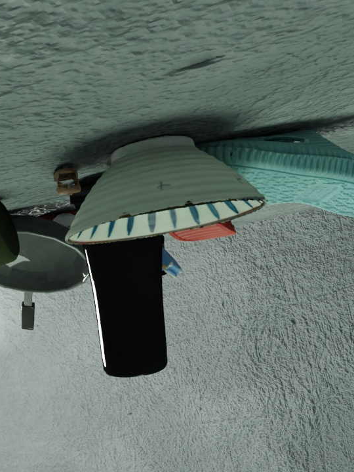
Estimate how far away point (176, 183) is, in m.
0.491
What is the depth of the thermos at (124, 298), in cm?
66.8
